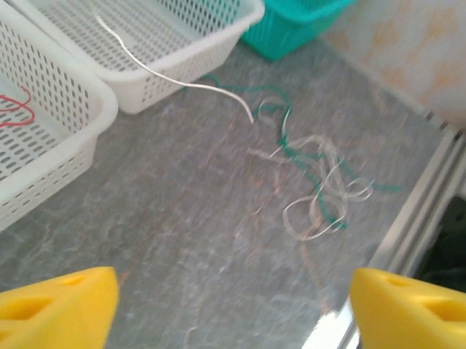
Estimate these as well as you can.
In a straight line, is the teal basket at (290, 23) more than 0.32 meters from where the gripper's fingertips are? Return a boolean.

true

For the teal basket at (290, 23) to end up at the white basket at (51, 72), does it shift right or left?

left

